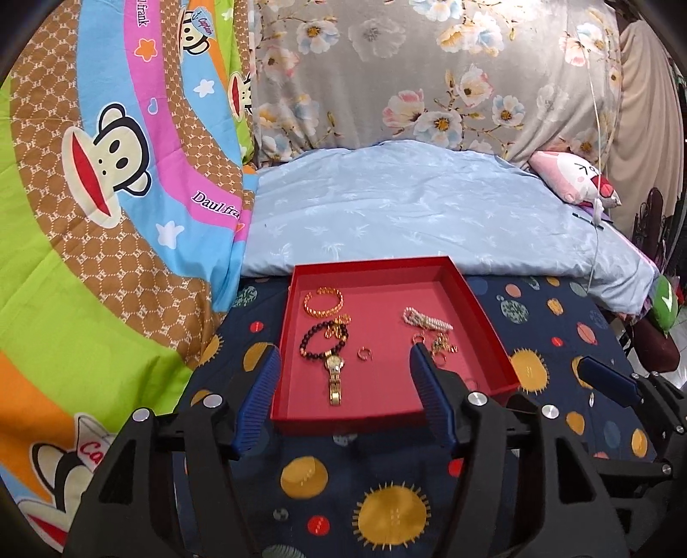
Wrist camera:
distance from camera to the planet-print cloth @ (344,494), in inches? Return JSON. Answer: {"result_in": 7.0}
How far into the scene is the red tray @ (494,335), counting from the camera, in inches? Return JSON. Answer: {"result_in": 10.2}
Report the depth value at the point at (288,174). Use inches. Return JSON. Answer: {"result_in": 33.1}
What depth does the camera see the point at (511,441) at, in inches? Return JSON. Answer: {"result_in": 2.4}
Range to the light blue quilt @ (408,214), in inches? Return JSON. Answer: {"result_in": 21.7}
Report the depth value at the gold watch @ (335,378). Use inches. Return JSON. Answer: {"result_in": 11.0}
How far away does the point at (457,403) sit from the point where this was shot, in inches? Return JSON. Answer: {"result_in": 2.9}
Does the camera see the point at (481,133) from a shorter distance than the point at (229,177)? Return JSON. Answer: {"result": false}
